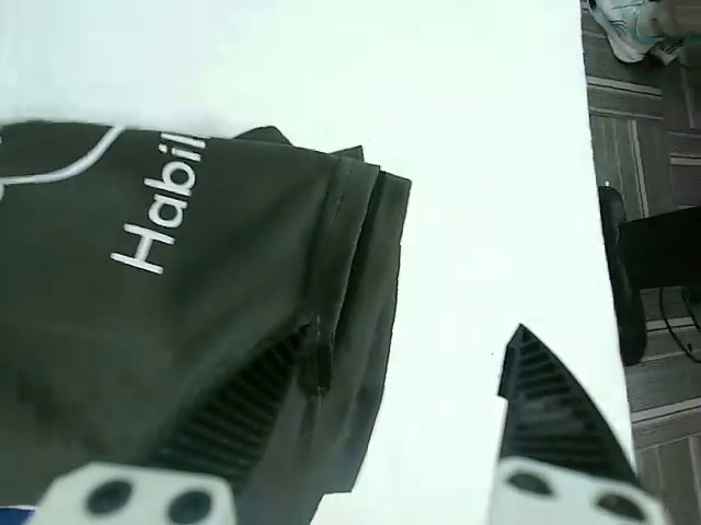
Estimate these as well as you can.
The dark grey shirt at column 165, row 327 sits 231 mm from the camera.
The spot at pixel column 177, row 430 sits 87 mm from the camera.
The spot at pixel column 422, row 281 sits 306 mm from the camera.
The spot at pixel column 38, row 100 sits 241 mm from the camera.
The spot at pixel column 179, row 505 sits 70 mm from the camera.
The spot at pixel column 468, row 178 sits 327 mm from the camera.
